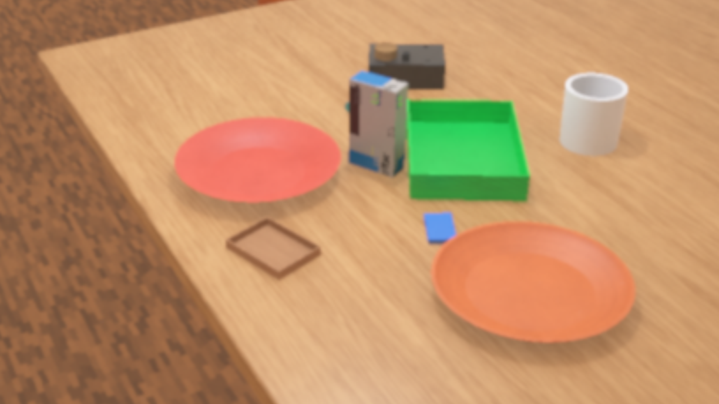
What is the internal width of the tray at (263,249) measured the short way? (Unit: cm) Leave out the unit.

6.2

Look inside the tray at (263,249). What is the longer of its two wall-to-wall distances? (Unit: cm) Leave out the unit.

8.4

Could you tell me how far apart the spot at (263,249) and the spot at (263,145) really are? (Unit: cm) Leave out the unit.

23.2

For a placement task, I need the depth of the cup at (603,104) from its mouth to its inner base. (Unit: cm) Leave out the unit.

7.2

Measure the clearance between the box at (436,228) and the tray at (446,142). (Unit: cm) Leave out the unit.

3.8

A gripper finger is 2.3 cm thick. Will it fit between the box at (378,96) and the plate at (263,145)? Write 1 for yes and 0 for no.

0

